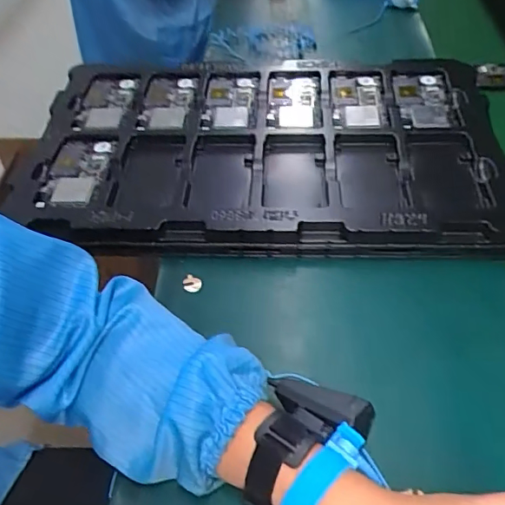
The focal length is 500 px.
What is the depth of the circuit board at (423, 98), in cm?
64.0
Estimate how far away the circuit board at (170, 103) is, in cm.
65.5
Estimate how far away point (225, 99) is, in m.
0.639
